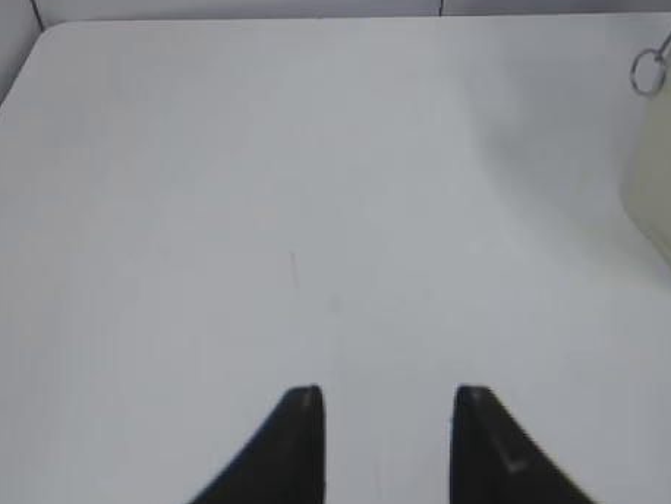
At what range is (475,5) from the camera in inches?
31.99

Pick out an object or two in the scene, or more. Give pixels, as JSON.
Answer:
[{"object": "zipper", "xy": [649, 65]}]

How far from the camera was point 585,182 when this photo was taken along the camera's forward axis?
562mm

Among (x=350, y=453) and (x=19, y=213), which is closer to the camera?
(x=350, y=453)

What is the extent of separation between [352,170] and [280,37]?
23.1 centimetres

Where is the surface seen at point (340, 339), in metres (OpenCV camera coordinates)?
(0.003, 0.056, 0.464)

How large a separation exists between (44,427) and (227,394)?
104mm

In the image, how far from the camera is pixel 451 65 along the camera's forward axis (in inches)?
27.26

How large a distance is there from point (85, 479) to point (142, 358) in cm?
8.1

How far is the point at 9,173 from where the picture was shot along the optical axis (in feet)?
1.97

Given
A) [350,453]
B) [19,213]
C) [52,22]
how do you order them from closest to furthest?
1. [350,453]
2. [19,213]
3. [52,22]

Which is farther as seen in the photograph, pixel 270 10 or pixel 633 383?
pixel 270 10

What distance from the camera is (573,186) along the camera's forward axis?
0.56 metres

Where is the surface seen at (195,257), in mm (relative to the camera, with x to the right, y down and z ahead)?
(-100, 4, 522)

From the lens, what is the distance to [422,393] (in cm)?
43.3

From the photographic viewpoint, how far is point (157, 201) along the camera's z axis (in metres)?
0.57

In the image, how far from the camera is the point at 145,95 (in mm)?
674

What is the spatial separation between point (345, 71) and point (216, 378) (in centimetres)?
36.0
